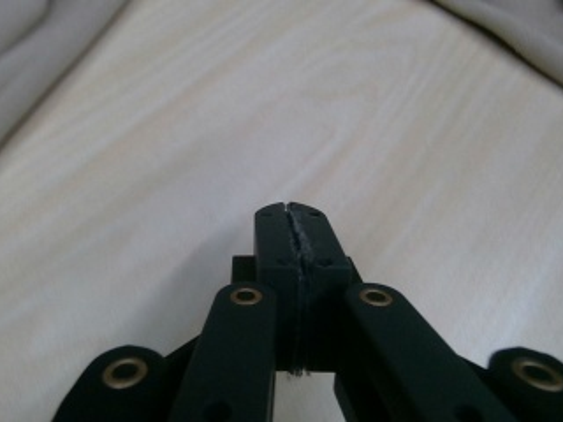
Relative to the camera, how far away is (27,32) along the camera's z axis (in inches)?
6.45

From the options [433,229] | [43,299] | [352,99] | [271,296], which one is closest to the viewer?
[271,296]

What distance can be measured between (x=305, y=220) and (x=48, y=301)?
0.289ft

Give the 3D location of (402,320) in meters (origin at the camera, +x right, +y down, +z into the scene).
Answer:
(0.020, 0.019, 0.066)

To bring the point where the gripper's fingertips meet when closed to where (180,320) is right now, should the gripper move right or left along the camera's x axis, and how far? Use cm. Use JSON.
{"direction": "left", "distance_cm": 3.4}

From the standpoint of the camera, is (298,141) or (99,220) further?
(298,141)

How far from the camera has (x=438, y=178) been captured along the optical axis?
0.509ft

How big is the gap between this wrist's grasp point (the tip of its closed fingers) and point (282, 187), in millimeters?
35

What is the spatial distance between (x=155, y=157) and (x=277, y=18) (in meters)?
0.10

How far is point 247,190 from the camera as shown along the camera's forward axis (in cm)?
14.3

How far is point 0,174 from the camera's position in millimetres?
134

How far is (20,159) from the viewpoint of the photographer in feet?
0.45

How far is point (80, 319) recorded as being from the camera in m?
0.12

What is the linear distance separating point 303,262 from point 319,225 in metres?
0.01

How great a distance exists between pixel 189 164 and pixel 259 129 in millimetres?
32

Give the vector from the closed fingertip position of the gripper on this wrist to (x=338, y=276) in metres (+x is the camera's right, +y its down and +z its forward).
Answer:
(0.010, 0.006, -0.035)

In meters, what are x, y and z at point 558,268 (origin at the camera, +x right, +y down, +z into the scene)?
(0.100, 0.021, 0.145)

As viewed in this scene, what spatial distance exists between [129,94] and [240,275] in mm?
107

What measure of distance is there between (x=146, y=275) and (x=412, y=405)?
9.8 centimetres

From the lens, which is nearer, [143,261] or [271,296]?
[271,296]

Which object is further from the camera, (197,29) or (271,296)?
(197,29)

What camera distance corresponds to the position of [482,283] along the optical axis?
5.45 inches

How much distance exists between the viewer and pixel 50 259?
0.404 ft

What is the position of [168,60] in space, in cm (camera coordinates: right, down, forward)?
(-5.1, -6.7, 16.6)

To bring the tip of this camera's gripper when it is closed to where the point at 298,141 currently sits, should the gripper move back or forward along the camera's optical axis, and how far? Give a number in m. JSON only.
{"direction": "forward", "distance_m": 0.041}

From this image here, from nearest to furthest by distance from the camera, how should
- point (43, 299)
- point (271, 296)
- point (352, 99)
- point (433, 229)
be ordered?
1. point (271, 296)
2. point (43, 299)
3. point (433, 229)
4. point (352, 99)

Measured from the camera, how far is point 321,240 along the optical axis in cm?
8.9
